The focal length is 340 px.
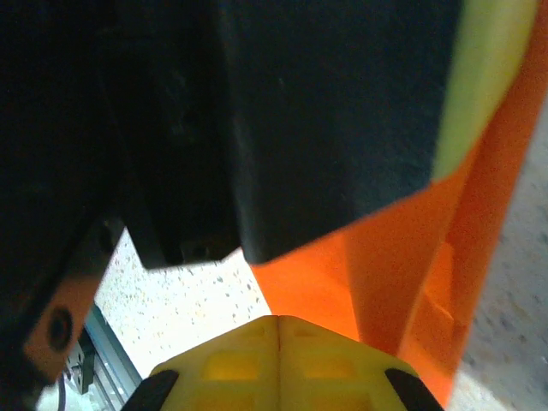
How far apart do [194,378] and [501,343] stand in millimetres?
74

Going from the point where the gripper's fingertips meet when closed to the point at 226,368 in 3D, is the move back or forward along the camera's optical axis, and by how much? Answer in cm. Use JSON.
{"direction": "back", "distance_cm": 2.1}

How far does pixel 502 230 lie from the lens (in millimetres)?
79

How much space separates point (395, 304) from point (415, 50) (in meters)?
0.08

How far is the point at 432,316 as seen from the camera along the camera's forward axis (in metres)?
0.09

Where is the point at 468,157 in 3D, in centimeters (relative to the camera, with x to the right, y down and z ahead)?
(4.8, -1.3, 8.2)

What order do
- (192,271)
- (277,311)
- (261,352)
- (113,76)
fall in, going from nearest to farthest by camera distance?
(113,76) < (261,352) < (277,311) < (192,271)

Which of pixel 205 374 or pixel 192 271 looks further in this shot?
pixel 192 271

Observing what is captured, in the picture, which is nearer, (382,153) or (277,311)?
(382,153)

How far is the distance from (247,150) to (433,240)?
65 mm

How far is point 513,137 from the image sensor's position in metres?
0.07

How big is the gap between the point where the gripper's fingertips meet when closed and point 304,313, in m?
0.04

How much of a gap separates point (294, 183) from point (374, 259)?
60mm

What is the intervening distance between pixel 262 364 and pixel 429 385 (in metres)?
0.06

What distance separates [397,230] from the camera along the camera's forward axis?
9.6 cm

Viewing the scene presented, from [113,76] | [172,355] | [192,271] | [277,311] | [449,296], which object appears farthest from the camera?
[172,355]

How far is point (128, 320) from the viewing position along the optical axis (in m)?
0.25

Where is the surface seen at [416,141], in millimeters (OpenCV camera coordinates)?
(22, -10, 52)

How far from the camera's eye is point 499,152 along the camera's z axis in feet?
0.25

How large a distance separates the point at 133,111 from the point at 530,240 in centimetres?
8.6

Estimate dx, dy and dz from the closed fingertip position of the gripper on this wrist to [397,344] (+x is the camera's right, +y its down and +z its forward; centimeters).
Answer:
(3.7, 0.8, 1.1)

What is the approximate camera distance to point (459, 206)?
0.09m

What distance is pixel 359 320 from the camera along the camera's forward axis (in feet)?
0.37

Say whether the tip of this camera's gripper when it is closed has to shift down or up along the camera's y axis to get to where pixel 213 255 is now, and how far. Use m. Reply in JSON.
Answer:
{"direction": "up", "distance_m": 0.025}

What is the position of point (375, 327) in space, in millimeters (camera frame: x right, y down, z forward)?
(32, 38, 108)

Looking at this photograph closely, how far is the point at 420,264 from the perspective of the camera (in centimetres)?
9.4

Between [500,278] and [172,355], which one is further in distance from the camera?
[172,355]
